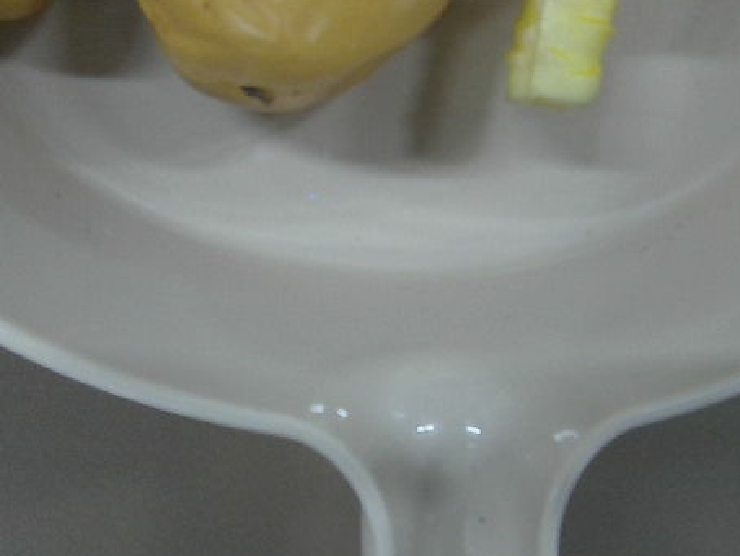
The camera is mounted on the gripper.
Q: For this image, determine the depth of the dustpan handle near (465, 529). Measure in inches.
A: Around 5in.
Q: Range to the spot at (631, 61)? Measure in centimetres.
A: 17cm, roughly.
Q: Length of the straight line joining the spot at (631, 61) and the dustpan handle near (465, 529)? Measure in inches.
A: Around 4in, point to point.
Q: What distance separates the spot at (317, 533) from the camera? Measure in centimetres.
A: I'd estimate 19cm.
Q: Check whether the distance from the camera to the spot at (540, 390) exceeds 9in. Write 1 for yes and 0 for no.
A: 0
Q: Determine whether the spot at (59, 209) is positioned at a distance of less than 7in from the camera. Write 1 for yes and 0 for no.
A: 1
